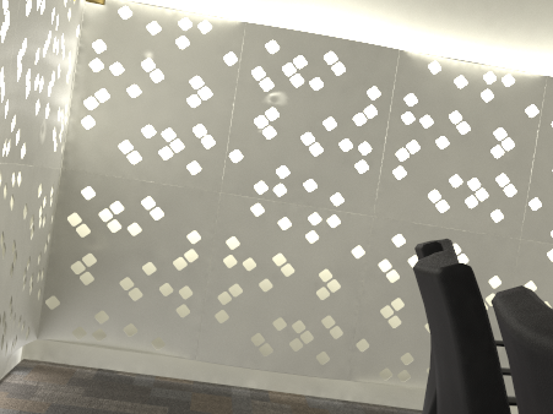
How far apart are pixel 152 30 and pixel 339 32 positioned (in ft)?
2.37

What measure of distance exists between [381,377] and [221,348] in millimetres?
683

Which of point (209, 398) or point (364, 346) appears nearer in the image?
point (209, 398)

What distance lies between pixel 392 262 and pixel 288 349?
20.7 inches

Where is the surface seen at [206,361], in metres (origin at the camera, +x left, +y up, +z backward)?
(0.27, -0.60, -4.19)

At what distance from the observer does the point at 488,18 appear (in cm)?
436

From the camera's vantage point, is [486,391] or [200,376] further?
[200,376]

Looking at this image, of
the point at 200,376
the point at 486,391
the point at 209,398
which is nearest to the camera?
the point at 486,391

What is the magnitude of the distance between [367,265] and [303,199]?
1.17ft

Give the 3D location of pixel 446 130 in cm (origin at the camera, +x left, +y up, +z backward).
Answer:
(-66, 30, -422)

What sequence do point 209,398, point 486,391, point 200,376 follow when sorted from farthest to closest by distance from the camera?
point 200,376 > point 209,398 > point 486,391

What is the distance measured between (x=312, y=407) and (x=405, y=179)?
3.12ft

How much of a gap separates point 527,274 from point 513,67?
0.84 m

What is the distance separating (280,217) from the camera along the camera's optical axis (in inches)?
166

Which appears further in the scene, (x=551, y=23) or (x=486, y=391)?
(x=551, y=23)

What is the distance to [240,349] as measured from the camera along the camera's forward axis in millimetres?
4181

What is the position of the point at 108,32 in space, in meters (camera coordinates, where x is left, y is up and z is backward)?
(0.62, 0.65, -4.15)

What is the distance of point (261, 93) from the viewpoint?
13.7 ft

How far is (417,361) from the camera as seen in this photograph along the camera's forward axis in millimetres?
4252

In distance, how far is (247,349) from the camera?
4182 mm

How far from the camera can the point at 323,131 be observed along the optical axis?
165 inches

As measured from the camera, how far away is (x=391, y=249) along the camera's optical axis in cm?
421

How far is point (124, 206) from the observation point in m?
4.15
